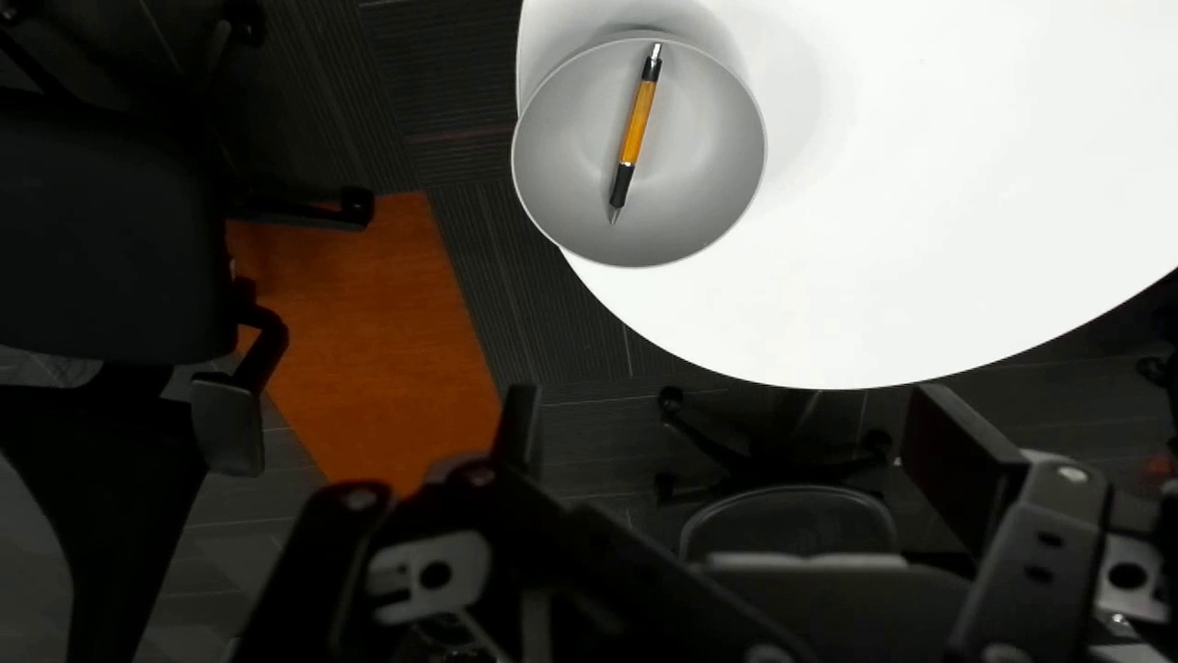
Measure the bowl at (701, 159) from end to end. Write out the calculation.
Real span ≈ 16.8 cm
Opposite edges: (568, 250), (709, 54)
Span in the image = √((709 − 568)² + (250 − 54)²) = 241 px
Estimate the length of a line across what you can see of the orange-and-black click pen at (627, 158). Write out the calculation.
Real span ≈ 13.7 cm
Opposite edges: (610, 221), (659, 43)
Span in the image = √((659 − 610)² + (221 − 43)²) = 185 px
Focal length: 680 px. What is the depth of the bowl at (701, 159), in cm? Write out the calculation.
Depth = focal length × real span ÷ span in the image = 680 × 16.8 ÷ 241 = 47.4 cm
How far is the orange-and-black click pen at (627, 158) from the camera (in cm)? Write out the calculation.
Depth = focal length × real span ÷ span in the image = 680 × 13.7 ÷ 185 = 50.4 cm
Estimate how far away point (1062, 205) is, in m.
0.554
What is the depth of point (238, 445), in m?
0.984
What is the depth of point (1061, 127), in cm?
50.6
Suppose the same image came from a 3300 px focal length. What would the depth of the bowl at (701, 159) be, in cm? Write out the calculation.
Depth = focal length × real span ÷ span in the image = 3300 × 16.8 ÷ 241 = 230.0 cm
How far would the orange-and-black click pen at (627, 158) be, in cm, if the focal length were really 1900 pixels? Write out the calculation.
Depth = focal length × real span ÷ span in the image = 1900 × 13.7 ÷ 185 = 140.7 cm
